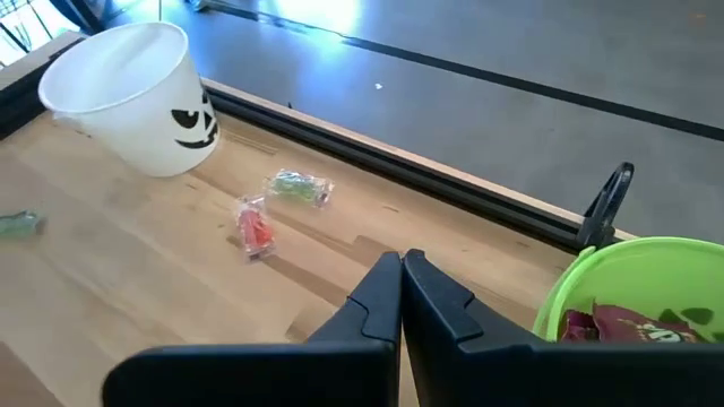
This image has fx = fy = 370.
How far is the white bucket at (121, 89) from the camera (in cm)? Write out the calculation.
Real span ~ 16.2 cm
Edge pixels: (101, 33), (151, 174)
Span in pixels = sqrt((151 - 101)**2 + (174 - 33)**2) = 150 px
Distance from the camera = focal length * real span / span in pixels = 370 * 16.2 / 150 = 40.0 cm
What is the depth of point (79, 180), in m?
0.440
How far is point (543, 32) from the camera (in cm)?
196.5
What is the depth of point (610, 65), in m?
1.756
